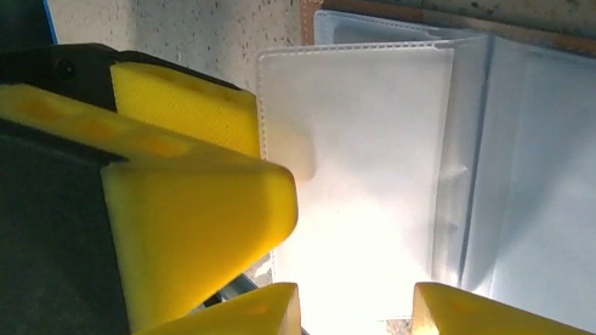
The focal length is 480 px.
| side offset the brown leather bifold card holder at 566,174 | Right 5.4 cm |
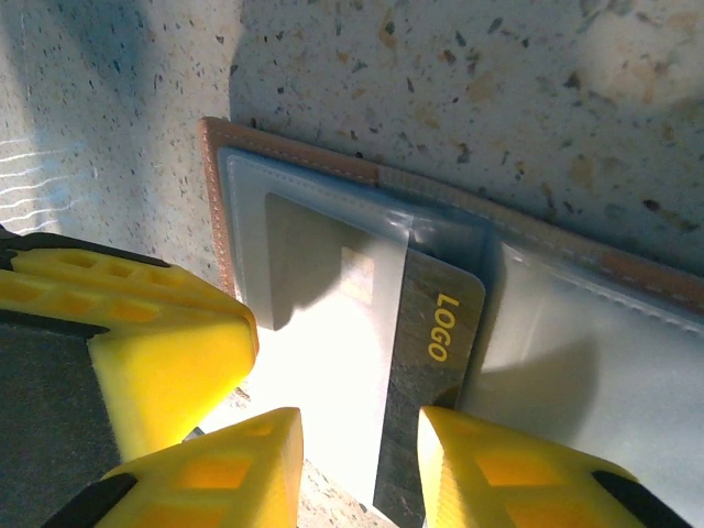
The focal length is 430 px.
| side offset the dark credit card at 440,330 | Right 1.5 cm |
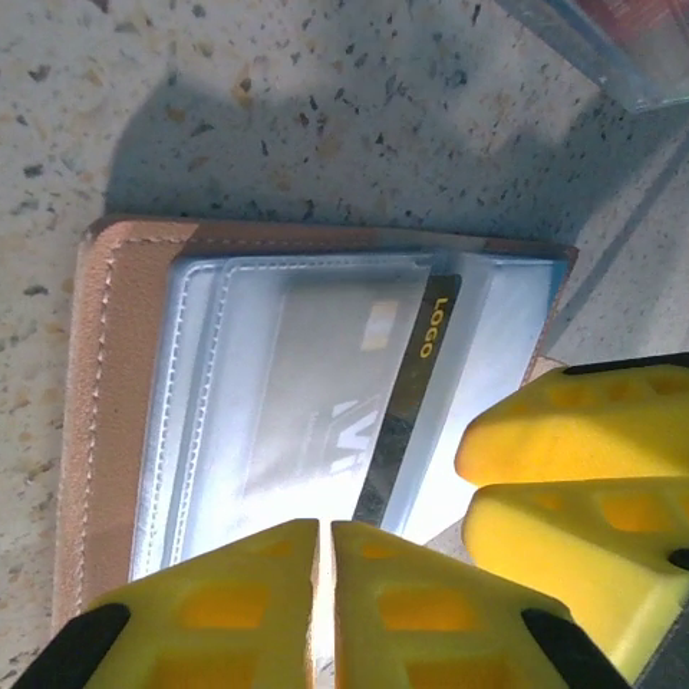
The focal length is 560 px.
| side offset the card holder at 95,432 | Left 3.5 cm |
